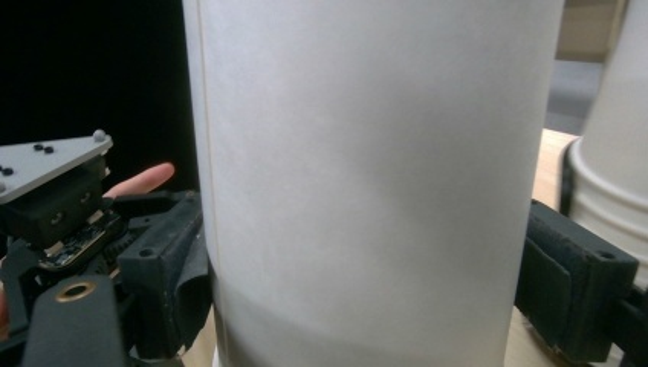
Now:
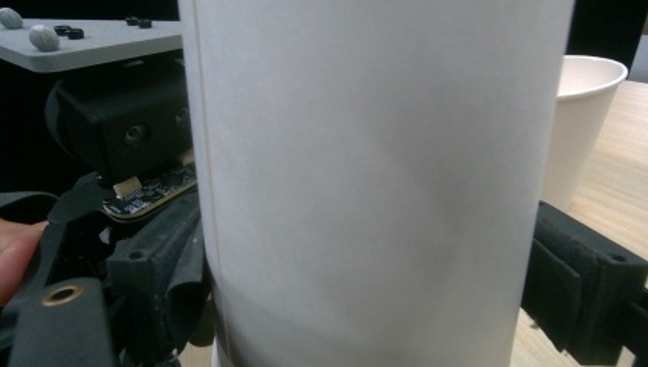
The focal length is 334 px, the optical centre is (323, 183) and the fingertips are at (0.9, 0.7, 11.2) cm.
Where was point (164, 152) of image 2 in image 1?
[76, 221]
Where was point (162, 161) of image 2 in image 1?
[75, 226]
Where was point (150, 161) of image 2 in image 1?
[67, 229]
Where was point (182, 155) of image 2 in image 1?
[89, 218]
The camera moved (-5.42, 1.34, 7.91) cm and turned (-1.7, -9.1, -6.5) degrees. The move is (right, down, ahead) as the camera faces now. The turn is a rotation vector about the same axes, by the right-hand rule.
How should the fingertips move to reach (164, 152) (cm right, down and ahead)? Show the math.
Match in image 1: (76, 221)
Lens distortion: small
Corrected for the turn = (76, 221) rotated by (1.7, 9.1, 6.5) degrees = (148, 185)
Parallax in y = 185 − 152 = 33 px
Pixels from centre = 185 − 183 = 2 px
Depth = (focal length × move down − pixels from centre × move ahead) / parallax = (334 × 1.34 − 2 × 7.91) / 33 = (447.56 − 15.82) / 33 = 431.74 / 33 = 13.1 cm
Right of the camera = (x − centre x) × depth / focal length = (164 − 323) × 13.1 / 334 = -6.2 cm
Down from the camera = (y − centre y) × depth / focal length = (152 − 183) × 13.1 / 334 = -1.2 cm
From the fingertips = (right, down, depth) − fingertips = (-6.2, -1.2, 13.1) − (0.9, 0.7, 11.2) = (-7.1, -1.9, 1.9) cm
Is that point where the fingertips would close? no
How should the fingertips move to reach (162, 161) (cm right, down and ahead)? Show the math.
Match in image 1: (75, 226)
Lens distortion: small
Corrected for the turn = (75, 226) rotated by (1.7, 9.1, 6.5) degrees = (147, 190)
Parallax in y = 190 − 161 = 29 px
Pixels from centre = 190 − 183 = 7 px
Depth = (focal length × move down − pixels from centre × move ahead) / parallax = (334 × 1.34 − 7 × 7.91) / 29 = (447.56 − 55.37) / 29 = 392.19 / 29 = 13.5 cm
Right of the camera = (x − centre x) × depth / focal length = (162 − 323) × 13.5 / 334 = -6.5 cm
Down from the camera = (y − centre y) × depth / focal length = (161 − 183) × 13.5 / 334 = -0.9 cm
From the fingertips = (right, down, depth) − fingertips = (-6.5, -0.9, 13.5) − (0.9, 0.7, 11.2) = (-7.4, -1.6, 2.3) cm
Is that point where the fingertips would close? no
